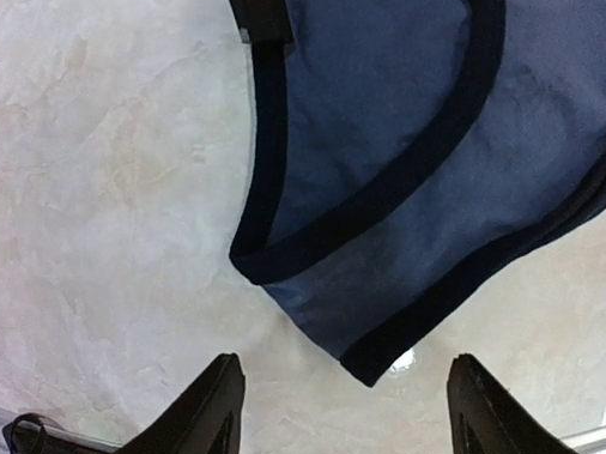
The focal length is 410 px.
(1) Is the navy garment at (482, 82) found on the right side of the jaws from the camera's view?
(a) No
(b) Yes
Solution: b
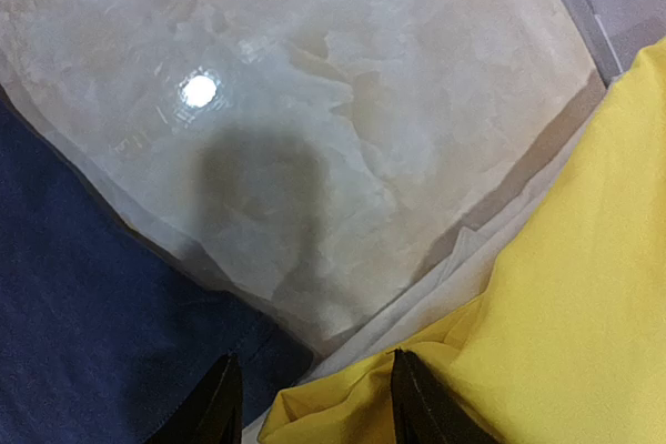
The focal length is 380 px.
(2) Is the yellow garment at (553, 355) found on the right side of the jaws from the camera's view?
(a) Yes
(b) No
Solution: a
